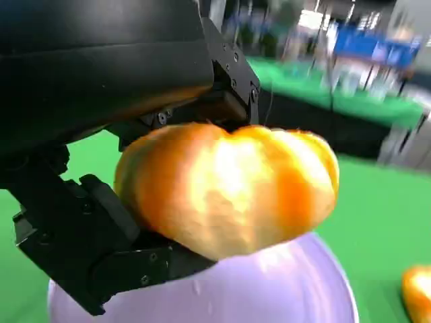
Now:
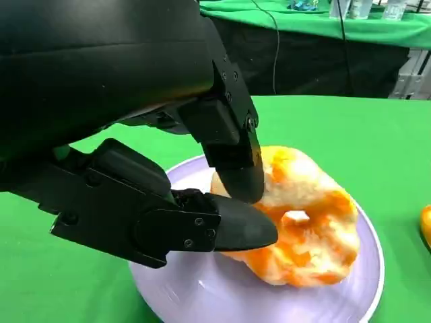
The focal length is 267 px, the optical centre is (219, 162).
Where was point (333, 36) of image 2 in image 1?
[322, 107]
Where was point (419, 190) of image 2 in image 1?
[400, 254]
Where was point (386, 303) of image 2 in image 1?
out of view
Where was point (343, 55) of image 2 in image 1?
[331, 124]
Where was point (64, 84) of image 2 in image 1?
on the gripper
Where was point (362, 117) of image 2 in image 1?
[344, 177]
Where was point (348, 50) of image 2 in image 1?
[335, 121]
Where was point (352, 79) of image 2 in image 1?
[338, 148]
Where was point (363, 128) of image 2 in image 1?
[345, 187]
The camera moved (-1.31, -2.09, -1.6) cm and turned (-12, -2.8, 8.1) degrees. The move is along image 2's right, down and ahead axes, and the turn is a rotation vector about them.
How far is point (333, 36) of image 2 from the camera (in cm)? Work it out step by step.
In image 1: (322, 107)
Lens distortion: small
With the camera's turn undone = (322, 107) rotated by (12, 2.8, -8.1) degrees = (332, 27)
Shift in y = 27 - 36 = -9 px, too small to triangulate
Depth by eye ≈ 83.4 cm
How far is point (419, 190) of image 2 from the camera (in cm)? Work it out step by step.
In image 1: (400, 254)
Lens distortion: too large to triangulate
Depth by eye ≈ 28.4 cm
